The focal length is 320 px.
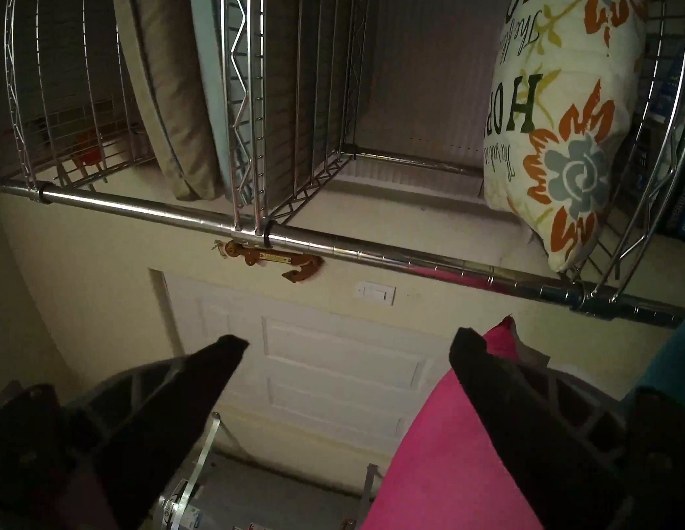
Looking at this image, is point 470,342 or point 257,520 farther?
point 257,520

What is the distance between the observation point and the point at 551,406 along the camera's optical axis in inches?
2.57

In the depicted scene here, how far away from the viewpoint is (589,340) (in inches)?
33.67

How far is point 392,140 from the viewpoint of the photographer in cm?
81.0

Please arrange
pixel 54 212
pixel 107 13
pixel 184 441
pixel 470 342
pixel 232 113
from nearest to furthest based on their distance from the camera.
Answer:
pixel 184 441 → pixel 470 342 → pixel 232 113 → pixel 107 13 → pixel 54 212

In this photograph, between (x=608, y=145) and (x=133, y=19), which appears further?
(x=133, y=19)

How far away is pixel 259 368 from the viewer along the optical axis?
1336 mm

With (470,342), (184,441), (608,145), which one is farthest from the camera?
(608,145)

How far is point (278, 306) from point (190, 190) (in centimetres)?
74.4

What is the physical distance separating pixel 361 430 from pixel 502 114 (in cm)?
141.2

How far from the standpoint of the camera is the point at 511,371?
80mm

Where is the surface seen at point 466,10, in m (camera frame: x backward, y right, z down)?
(-0.614, 0.272, -0.563)

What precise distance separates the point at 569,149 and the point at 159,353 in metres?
1.685

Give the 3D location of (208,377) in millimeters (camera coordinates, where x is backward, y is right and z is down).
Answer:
(-91, -40, 33)

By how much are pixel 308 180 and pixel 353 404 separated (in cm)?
107.9

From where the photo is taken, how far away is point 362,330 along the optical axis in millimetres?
1073

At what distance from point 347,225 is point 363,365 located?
57.5cm

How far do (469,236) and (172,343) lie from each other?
131.0cm

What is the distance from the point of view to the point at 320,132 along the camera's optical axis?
0.516 metres

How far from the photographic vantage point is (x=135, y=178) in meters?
0.966

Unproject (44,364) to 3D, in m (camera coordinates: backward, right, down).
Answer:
(-1.712, -1.926, 0.639)

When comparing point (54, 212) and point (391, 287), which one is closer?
point (391, 287)

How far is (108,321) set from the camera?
143.4cm
